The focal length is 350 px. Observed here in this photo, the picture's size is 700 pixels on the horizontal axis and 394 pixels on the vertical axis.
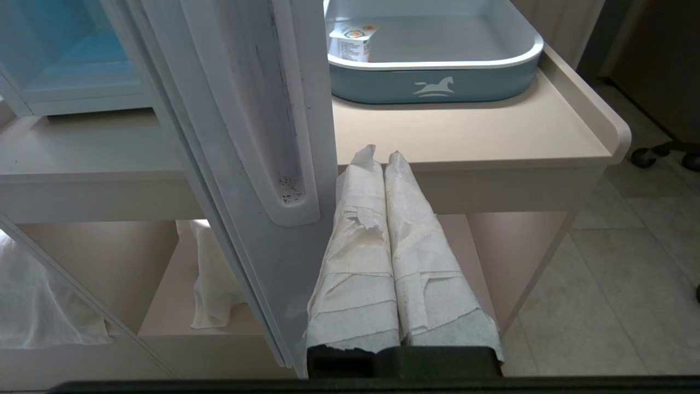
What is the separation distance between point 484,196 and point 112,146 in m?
0.502

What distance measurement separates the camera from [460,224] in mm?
991

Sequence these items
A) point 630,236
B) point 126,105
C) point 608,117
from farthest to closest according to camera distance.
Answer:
point 630,236 > point 126,105 > point 608,117

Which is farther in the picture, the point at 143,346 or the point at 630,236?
the point at 630,236

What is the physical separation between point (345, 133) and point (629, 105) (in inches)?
89.27

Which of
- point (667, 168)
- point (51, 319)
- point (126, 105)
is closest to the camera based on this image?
point (126, 105)

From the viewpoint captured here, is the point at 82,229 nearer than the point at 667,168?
Yes

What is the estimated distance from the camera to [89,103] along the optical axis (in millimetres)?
502

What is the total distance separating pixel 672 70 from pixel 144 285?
8.077 feet

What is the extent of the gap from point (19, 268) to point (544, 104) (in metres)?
1.073

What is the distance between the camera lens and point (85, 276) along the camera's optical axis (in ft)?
2.199

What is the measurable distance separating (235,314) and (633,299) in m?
1.339

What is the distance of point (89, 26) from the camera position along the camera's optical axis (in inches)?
23.74

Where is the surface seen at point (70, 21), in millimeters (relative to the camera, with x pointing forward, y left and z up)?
(566, 447, 282)

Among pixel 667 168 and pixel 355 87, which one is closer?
pixel 355 87

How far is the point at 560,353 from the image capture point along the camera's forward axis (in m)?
1.128

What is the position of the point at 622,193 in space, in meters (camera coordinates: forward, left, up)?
(1.554, -1.208, 0.019)

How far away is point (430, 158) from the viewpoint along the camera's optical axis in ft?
1.411

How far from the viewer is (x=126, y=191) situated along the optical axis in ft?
1.504

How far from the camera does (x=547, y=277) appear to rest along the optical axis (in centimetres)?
129.7

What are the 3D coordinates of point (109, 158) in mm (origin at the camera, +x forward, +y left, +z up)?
(454, 309, 50)

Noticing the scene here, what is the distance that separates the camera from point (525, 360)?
1.118 meters

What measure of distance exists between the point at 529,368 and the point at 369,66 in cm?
108.7
